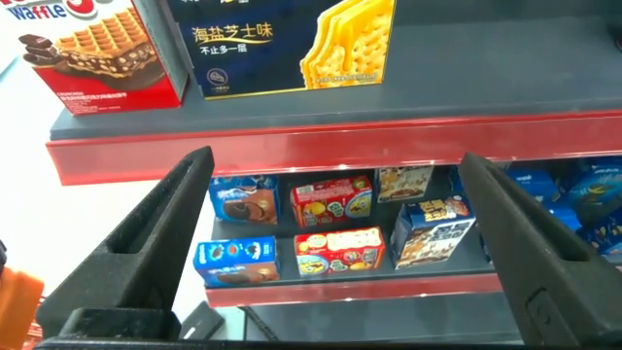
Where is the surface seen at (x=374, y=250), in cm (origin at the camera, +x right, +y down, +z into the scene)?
(11.2, 12.3, 55.3)

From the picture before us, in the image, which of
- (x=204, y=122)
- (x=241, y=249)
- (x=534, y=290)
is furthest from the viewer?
(x=241, y=249)

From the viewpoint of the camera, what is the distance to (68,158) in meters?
0.28

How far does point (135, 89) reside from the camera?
0.27m

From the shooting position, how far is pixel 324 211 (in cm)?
63.1

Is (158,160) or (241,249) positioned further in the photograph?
(241,249)

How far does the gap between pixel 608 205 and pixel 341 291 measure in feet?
1.77

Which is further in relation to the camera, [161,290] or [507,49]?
[507,49]

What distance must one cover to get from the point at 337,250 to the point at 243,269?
0.551 feet

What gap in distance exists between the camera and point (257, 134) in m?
0.27

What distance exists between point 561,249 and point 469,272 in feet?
1.91

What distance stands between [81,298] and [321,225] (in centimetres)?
60.1

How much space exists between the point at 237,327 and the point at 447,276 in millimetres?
683

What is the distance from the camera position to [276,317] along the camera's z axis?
945mm

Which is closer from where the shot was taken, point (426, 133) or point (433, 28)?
point (426, 133)

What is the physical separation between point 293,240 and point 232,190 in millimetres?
156

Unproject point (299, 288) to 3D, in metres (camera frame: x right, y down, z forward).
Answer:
(-0.019, 0.204, 0.594)

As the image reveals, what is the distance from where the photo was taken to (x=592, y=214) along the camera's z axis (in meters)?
0.61

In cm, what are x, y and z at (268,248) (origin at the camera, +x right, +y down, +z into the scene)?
(-7.2, 11.9, 54.9)

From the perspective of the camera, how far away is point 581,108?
11.12 inches

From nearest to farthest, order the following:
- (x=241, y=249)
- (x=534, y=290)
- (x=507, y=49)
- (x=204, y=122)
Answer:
1. (x=534, y=290)
2. (x=204, y=122)
3. (x=507, y=49)
4. (x=241, y=249)

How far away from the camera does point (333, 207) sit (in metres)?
0.62

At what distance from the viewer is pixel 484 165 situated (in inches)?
4.42
